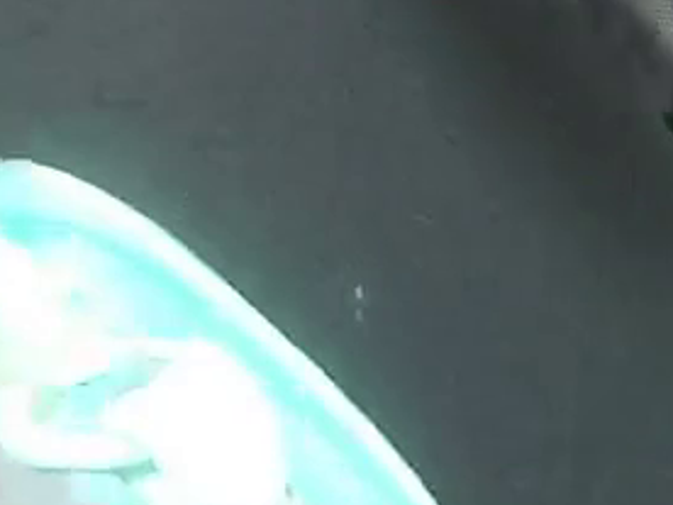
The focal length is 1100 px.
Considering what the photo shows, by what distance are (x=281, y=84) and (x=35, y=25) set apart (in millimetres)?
101

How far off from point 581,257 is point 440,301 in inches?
3.01

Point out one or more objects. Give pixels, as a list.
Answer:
- mint pouch (296, 423)

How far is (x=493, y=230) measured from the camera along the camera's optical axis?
474mm

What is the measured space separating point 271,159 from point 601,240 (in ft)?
0.496

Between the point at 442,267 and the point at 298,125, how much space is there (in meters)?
0.084

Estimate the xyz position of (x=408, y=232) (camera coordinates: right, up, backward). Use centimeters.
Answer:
(3.0, 0.8, -45.9)

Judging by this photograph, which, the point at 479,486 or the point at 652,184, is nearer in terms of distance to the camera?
the point at 479,486

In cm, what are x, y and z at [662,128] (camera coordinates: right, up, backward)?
(15.5, 5.9, -53.9)

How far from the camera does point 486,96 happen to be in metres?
0.512

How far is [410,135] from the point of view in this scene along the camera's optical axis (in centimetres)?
48.5

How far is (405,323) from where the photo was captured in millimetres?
436

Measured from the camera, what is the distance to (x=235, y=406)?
115mm

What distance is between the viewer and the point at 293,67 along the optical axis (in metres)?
0.482

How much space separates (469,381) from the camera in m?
0.432

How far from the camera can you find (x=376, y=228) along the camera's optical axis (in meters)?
0.454
